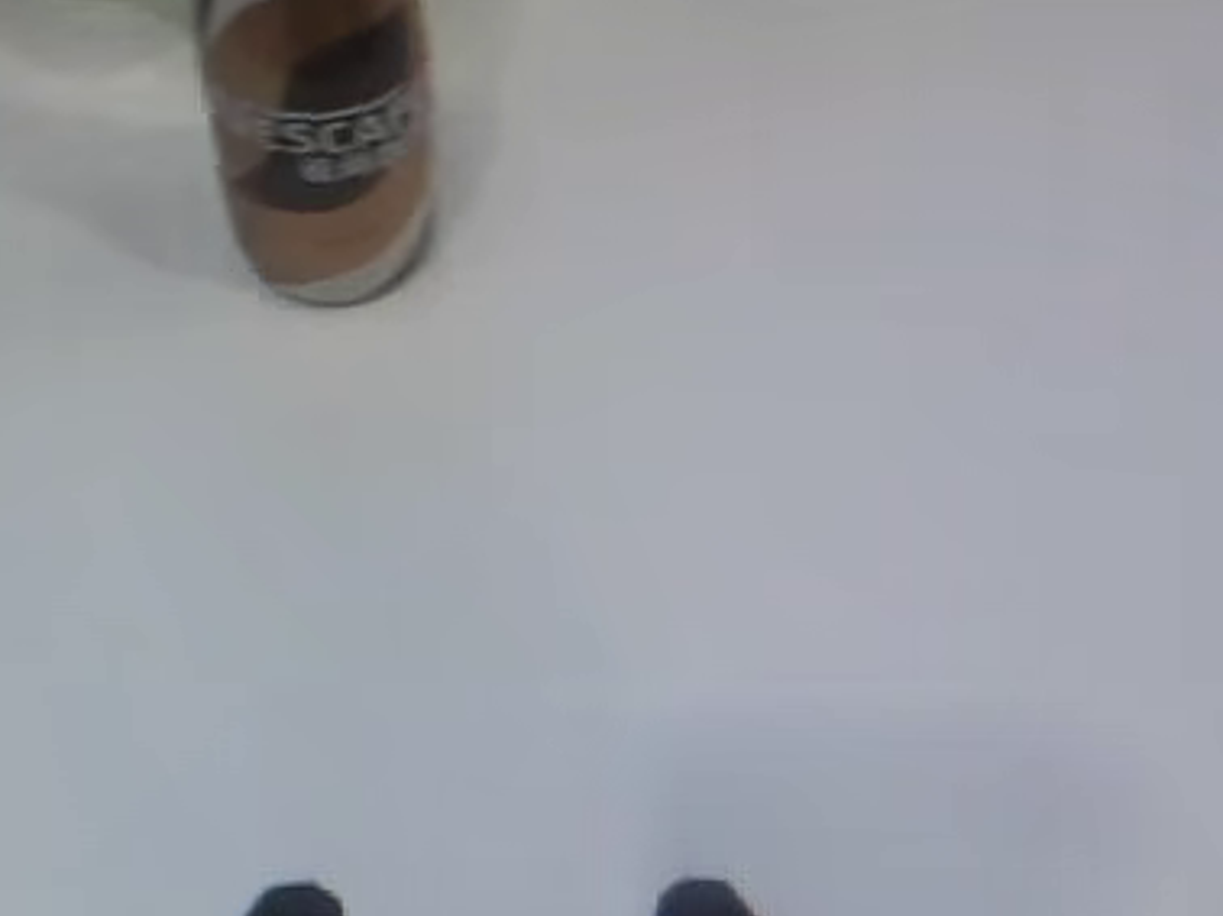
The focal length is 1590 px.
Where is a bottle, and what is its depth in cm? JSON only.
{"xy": [312, 14], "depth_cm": 37.1}
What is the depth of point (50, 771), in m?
0.367
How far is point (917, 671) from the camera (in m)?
0.381
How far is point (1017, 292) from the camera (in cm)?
44.8
